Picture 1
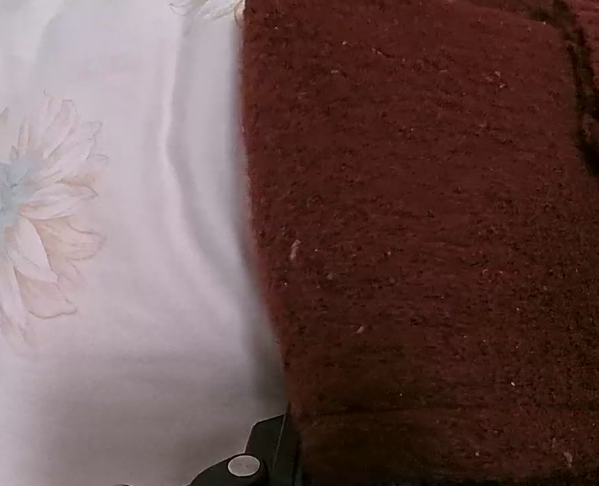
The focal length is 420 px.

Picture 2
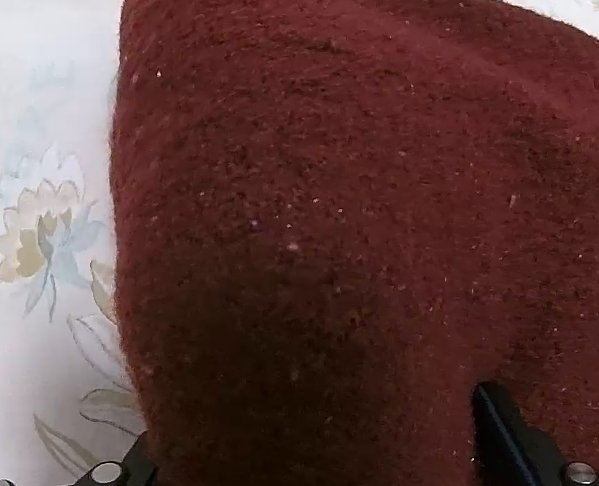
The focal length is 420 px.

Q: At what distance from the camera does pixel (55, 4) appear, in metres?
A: 0.159m.
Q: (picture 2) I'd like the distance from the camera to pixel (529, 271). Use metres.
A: 0.104m.
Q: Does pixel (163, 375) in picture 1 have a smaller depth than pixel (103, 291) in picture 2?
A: Yes.
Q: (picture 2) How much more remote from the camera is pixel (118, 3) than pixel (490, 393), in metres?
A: 0.078m.
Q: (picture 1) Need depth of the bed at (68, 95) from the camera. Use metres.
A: 0.149m.
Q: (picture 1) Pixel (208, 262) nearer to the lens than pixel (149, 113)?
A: Yes.
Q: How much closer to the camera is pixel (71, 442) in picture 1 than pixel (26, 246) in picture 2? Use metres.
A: 0.028m.
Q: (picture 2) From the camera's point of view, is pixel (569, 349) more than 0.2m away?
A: No.
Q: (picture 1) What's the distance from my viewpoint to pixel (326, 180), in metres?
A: 0.100m.
